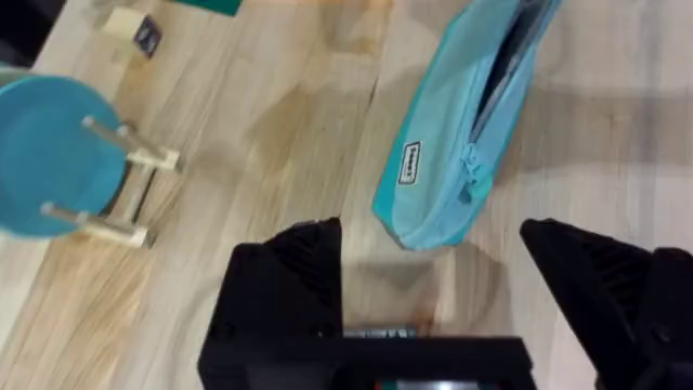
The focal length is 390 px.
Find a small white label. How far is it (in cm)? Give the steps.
Pixel: (413, 150)
Edges: (407, 184), (412, 142)
Span in the image = √((412 - 407)² + (184 - 142)²) = 42 px
Real span ≈ 3.2 cm
Distance from the camera = focal length · real span / span in the image = 390 · 3.2 / 42 = 29.7 cm
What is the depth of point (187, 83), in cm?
36.2
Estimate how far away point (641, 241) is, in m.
0.319
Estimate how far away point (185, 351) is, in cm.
30.4
